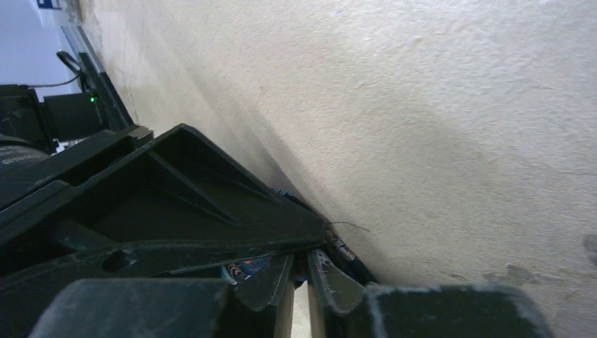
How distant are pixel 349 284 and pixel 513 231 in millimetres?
48

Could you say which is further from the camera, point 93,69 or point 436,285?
point 93,69

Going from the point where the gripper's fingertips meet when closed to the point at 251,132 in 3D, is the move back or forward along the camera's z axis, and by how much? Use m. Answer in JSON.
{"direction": "forward", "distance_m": 0.025}

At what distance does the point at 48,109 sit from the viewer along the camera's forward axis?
37.6cm

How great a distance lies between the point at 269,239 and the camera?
0.401 ft

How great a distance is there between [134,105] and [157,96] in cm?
8.7

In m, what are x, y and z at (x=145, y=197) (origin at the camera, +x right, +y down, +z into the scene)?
(-0.063, 0.010, 0.121)

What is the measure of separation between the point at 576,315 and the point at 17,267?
0.124 m

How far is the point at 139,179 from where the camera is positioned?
120mm

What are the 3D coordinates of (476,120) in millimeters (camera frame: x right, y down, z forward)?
(47, -14, 83)

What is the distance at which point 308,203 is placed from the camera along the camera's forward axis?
0.497ft

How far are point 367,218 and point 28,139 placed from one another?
425 millimetres

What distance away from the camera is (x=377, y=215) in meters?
0.119

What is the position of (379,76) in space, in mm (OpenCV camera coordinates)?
(25, -32, 101)

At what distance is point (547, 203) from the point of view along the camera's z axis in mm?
76

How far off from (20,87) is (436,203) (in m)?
0.473

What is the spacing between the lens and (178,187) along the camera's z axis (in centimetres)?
12.3

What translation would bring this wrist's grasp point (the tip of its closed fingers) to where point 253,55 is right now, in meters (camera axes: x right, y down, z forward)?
(-0.023, -0.094, 0.004)

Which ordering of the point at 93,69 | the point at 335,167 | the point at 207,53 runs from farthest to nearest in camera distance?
the point at 93,69 > the point at 207,53 > the point at 335,167

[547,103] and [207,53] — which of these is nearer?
[547,103]

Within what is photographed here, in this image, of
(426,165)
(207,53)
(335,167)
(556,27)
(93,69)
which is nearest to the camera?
(556,27)

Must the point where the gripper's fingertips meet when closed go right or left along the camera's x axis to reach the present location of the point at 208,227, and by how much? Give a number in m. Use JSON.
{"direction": "left", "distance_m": 0.035}

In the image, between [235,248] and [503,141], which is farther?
[235,248]

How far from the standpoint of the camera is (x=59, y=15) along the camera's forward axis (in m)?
0.401

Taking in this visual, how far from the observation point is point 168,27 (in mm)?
215

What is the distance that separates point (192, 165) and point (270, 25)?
72 millimetres

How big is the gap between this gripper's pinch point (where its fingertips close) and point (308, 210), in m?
0.019
